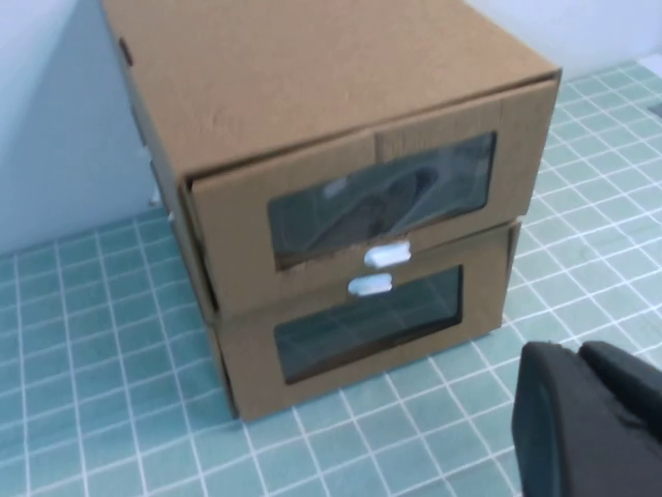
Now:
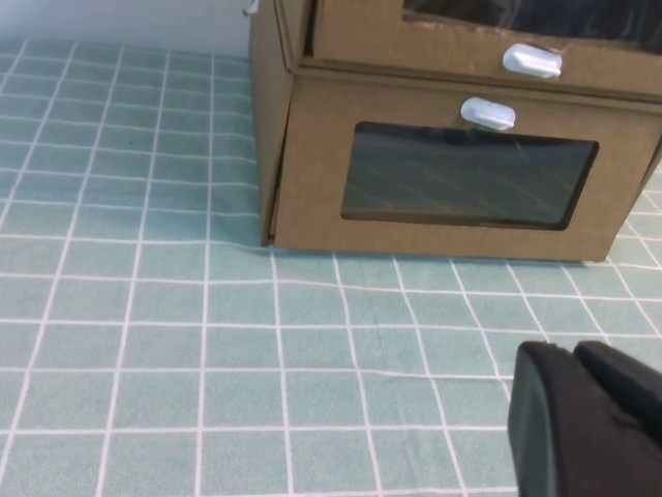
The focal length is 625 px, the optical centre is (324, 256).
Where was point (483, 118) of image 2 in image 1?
[367, 293]
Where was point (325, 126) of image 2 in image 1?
[250, 340]
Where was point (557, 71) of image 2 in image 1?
[407, 255]
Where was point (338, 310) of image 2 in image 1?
[308, 462]
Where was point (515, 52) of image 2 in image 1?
[371, 255]
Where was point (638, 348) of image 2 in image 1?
hidden
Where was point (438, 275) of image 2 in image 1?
[377, 391]
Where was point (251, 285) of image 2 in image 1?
[236, 464]
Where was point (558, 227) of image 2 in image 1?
[455, 320]
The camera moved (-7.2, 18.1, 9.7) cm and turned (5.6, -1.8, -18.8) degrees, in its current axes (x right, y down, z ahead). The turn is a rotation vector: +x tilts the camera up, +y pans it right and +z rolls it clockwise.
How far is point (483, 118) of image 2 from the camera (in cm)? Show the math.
Same point in image 1: (367, 293)
Lens distortion: small
With the camera's turn undone = (367, 293) rotated by (-5.6, 1.8, 18.8) degrees = (363, 369)
Disparity in y = 369 - 118 = 251 px
Pixels from centre = 369 - 256 = 113 px
Depth = (focal length * move down - pixels from centre * move ahead) / disparity = (625 * 18.1 - 113 * 9.7) / 251 = (11312.5 - 1096.1) / 251 = 10216.4 / 251 = 40.7 cm
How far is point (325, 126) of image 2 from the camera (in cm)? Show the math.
Same point in image 1: (250, 340)
Lens distortion: small
With the camera's turn undone = (250, 340) rotated by (-5.6, 1.8, 18.8) degrees = (235, 376)
Disparity in y = 376 - 126 = 250 px
Pixels from centre = 376 - 256 = 120 px
Depth = (focal length * move down - pixels from centre * move ahead) / disparity = (625 * 18.1 - 120 * 9.7) / 250 = (11312.5 - 1164) / 250 = 10148.5 / 250 = 40.6 cm
